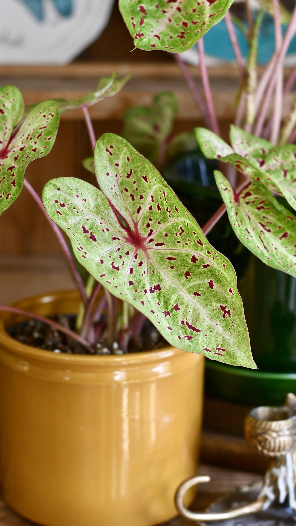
<question>How distant is point (105, 173) from the speckled leaf surface at (151, 252)? Report lengths in m. Format: JSON</question>
<answer>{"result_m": 0.055}</answer>
<question>is the speckled leaf surface at (151, 252) behind point (129, 324) depth-wise
Format: JSON</question>
<answer>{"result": false}</answer>
<question>Does point (288, 257) sit beyond the 0.2 m mark from the camera? Format: JSON</question>
<answer>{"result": true}</answer>
<question>distance camera point (10, 127)
Report lengths in m. Format: JSON</question>
<answer>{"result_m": 0.521}</answer>
<question>For this image, determine the depth of point (105, 173). Report lengths in m. Format: JSON</question>
<answer>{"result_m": 0.476}</answer>
